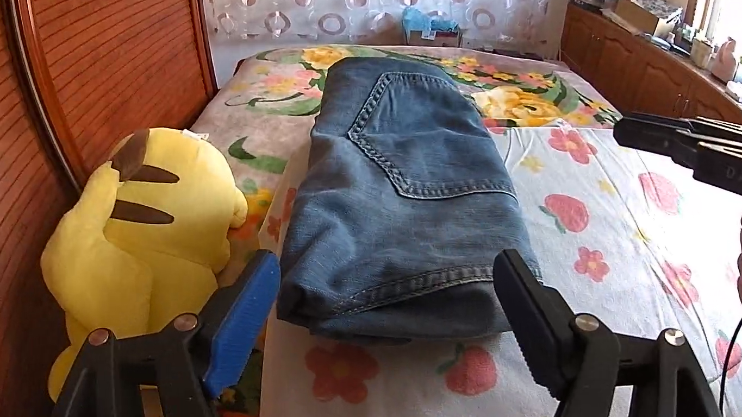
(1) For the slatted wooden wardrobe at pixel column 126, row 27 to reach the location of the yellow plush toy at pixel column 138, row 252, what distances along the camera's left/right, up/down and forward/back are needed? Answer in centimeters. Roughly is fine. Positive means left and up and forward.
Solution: -30, -43, -24
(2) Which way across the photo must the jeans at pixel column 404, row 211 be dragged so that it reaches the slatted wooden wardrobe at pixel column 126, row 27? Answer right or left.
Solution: left
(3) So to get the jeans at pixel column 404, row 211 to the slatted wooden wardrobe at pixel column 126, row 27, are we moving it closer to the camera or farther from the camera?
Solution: farther
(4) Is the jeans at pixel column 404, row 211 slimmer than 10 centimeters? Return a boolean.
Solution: false
